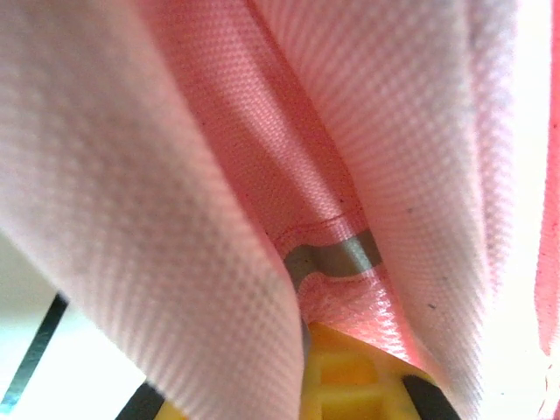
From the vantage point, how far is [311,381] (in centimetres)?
6.3

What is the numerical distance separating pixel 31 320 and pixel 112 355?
0.081 ft

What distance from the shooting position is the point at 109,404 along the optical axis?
10.1 centimetres

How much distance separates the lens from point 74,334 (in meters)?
0.09

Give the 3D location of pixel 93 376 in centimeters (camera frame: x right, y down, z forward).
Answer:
(-5.2, 4.6, 9.7)

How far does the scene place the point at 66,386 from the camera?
0.303 feet

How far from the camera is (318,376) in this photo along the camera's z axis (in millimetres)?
69

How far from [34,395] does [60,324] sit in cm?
1.9

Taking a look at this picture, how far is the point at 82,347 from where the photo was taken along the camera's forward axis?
9.3 centimetres

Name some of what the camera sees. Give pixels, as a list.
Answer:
- pink fabric (219, 262)

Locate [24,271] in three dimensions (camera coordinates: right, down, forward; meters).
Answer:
(-0.061, 0.014, 0.082)

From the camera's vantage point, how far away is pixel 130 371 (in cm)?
10.4

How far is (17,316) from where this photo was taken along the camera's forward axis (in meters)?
0.08
